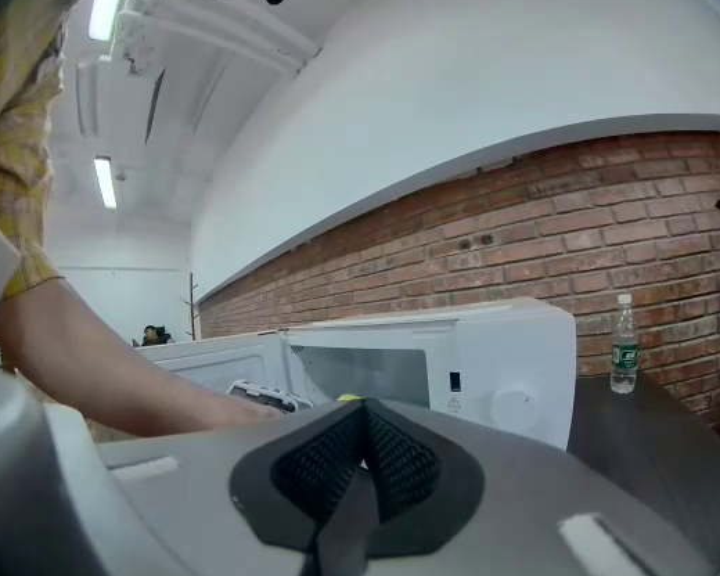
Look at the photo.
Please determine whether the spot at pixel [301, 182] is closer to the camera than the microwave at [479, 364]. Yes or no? No.
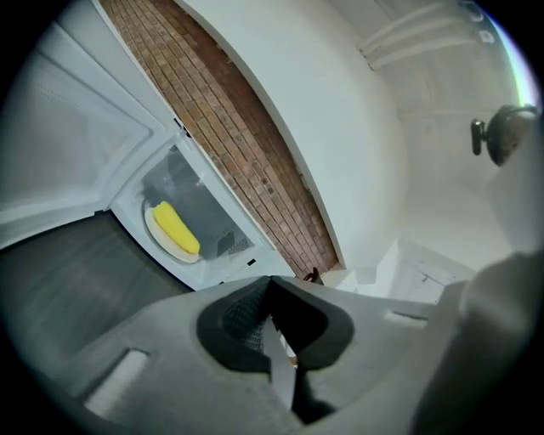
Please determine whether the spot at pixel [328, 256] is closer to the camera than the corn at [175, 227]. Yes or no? No.
